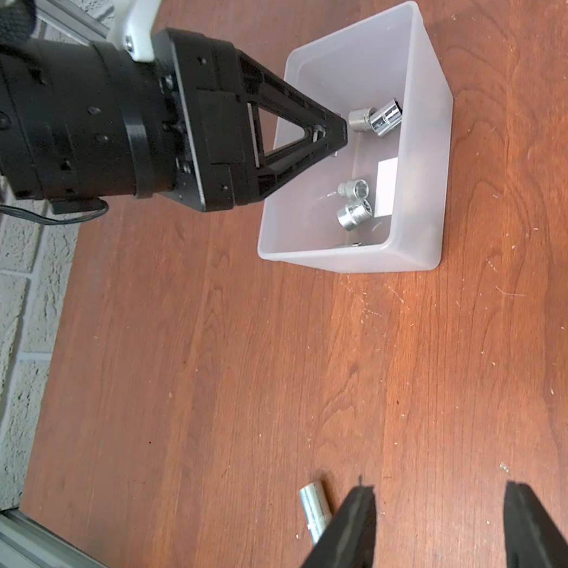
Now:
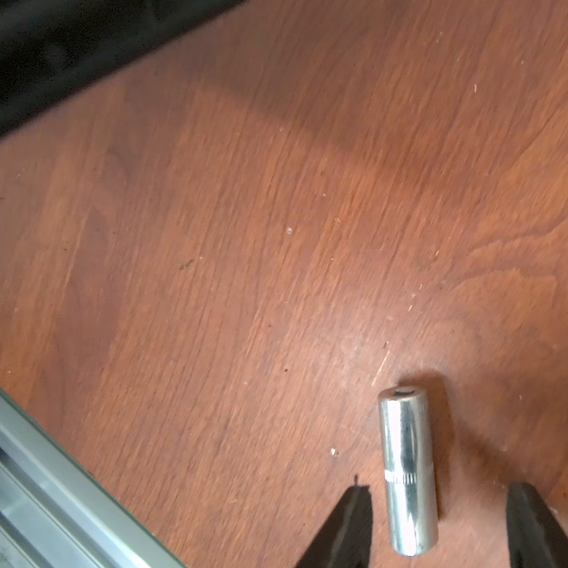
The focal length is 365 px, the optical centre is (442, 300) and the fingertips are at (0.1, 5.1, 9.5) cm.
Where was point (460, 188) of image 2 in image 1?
[314, 386]
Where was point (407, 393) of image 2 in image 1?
[310, 482]
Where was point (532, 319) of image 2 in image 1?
[350, 427]
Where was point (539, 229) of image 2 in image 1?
[342, 389]
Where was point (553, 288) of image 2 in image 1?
[352, 411]
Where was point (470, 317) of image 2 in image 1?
[330, 438]
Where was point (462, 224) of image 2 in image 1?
[317, 401]
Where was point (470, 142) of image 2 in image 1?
[312, 367]
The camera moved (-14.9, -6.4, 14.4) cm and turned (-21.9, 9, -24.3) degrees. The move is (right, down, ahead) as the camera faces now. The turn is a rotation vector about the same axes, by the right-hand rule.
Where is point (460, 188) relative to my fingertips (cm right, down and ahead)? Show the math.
In image 1: (314, 386)
Lens distortion: small
Corrected for the turn = (314, 386) rotated by (21.9, -9, 24.3) degrees = (248, 171)
Parallax in x = 248 - 460 = -212 px
Pixels from centre = 248 - 442 = -194 px
Depth = (focal length * move right - pixels from centre * move ahead) / parallax = (365 * (-14.9) - (-194) * 14.4) / (-212) = (-5438.5 - (-2793.6)) / (-212) = -2644.9 / (-212) = 12.5 cm
Right of the camera ≈ 0.6 cm
Down from the camera ≈ -3.6 cm
From the fingertips = (right, down, depth) - fingertips = (0.6, -3.6, 12.5) - (0.1, 5.1, 9.5) = (0.5, -8.7, 3.0) cm
Between the fingers? no
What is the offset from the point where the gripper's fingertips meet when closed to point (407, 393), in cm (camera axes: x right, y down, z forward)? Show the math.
In image 1: (310, 482)
Lens distortion: small
Corrected for the turn = (310, 482) rotated by (21.9, -9, 24.3) degrees = (219, 261)
Parallax in x = 219 - 407 = -188 px
Pixels from centre = 219 - 442 = -223 px
Depth = (focal length * move right - pixels from centre * move ahead) / parallax = (365 * (-14.9) - (-223) * 14.4) / (-188) = (-5438.5 - (-3211.2)) / (-188) = -2227.3 / (-188) = 11.8 cm
Right of the camera ≈ -1.2 cm
Down from the camera ≈ 2.8 cm
From the fingertips = (right, down, depth) - fingertips = (-1.2, 2.8, 11.8) - (0.1, 5.1, 9.5) = (-1.3, -2.3, 2.3) cm
Between the fingers? no
